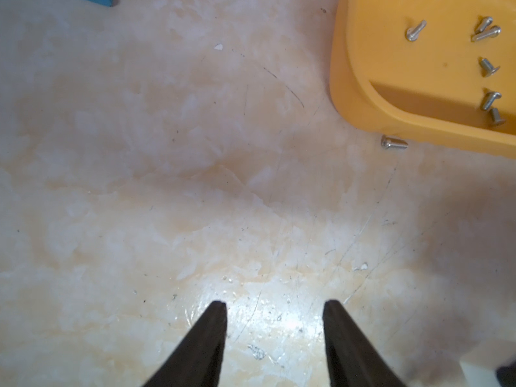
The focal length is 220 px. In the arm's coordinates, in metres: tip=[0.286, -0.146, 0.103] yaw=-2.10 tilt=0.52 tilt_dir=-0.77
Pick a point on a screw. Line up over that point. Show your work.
Screw: pixel (491, 33)
Going straight down, the gripper lands at: (257, 257)
Error right in the picture ≈ 0.221 m
Error up in the picture ≈ 0.193 m
Picture right, in the arm's axes = (cos(yaw), sin(yaw)) = (cos(-2.10), sin(-2.10)) = (-0.505, -0.863)
Picture up, in the arm's axes = (-sin(yaw), cos(yaw)) = (0.863, -0.505)
Move = error right × picture right + error up × picture up = 0.221 × (-0.505, -0.863) + 0.193 × (0.863, -0.505) = (0.055, -0.288) m
New position = tip + move = (0.286, -0.146) + (0.055, -0.288) = (0.341, -0.434) m
Length of the move = √(0.055² + (-0.288)²) = 0.293 m
Lined up to begin with (within 0.02 m)? 0.293 ≥ 0.02, so no
